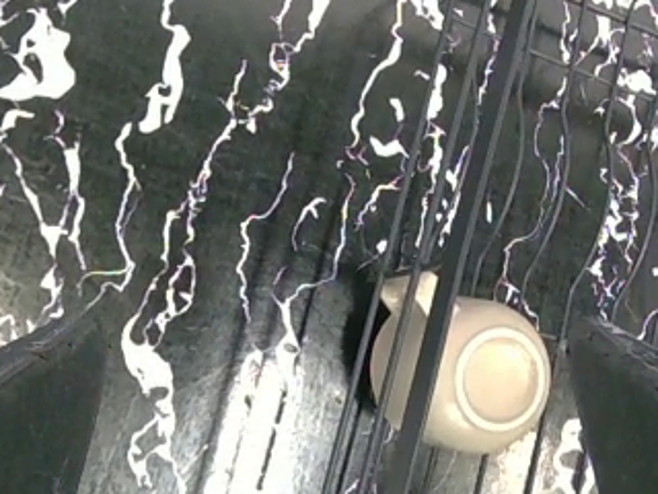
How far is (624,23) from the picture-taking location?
432 mm

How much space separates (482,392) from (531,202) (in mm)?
136

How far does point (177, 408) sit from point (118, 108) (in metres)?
0.135

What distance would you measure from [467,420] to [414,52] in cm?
18.7

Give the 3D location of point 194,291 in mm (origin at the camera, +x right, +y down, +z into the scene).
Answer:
(-60, 20, 361)

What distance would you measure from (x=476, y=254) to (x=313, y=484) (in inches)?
5.32

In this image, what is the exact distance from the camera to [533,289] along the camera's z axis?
404 mm

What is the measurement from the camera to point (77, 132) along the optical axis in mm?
353

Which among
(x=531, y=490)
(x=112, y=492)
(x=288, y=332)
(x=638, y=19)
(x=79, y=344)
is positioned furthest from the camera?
(x=638, y=19)

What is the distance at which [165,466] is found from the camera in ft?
1.155

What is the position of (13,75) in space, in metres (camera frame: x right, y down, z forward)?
(-0.136, -0.074, 0.347)

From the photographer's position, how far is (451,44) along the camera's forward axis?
0.404m

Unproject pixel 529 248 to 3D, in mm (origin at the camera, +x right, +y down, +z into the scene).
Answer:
(102, 0, 406)

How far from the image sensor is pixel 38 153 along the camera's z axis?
34.8 centimetres

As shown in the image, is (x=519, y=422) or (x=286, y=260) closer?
(x=519, y=422)

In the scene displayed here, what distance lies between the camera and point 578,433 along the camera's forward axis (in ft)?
1.328

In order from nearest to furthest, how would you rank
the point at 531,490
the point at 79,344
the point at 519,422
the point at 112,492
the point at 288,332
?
the point at 79,344, the point at 519,422, the point at 112,492, the point at 288,332, the point at 531,490

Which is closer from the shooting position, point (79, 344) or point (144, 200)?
point (79, 344)

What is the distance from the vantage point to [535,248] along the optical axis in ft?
1.334

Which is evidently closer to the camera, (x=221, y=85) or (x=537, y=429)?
(x=221, y=85)

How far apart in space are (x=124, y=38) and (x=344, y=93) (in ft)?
0.343

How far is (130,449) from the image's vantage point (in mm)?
349

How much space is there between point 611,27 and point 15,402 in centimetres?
40.1
